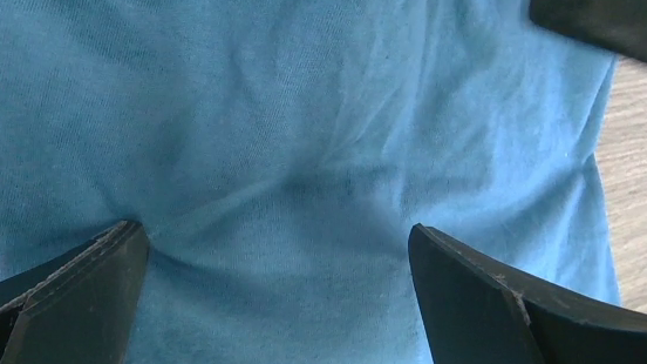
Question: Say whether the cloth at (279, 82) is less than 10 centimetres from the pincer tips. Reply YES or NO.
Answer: YES

